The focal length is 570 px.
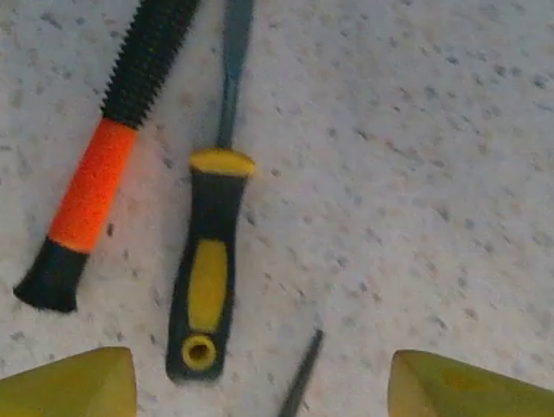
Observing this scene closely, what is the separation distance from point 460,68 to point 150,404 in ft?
0.413

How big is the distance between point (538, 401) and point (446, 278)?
0.094 m

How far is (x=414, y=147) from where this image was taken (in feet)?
0.524

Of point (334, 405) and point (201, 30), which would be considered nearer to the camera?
point (201, 30)

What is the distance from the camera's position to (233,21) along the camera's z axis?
0.480 ft

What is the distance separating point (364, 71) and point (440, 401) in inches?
3.97

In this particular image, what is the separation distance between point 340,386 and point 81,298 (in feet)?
0.249

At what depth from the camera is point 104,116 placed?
13.5 cm

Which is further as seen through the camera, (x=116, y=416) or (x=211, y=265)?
(x=211, y=265)

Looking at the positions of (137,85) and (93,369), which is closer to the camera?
(93,369)

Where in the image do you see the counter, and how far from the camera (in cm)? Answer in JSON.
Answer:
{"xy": [501, 113], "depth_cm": 16.3}

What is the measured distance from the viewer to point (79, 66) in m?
0.141

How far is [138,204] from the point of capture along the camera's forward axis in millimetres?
149

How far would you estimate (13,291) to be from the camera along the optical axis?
5.32 inches

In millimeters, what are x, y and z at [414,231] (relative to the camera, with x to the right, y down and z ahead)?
(38, 6, 163)

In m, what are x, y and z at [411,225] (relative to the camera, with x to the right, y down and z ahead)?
(0.038, 0.005, 0.163)

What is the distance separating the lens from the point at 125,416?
0.298 ft

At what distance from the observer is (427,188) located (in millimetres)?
162
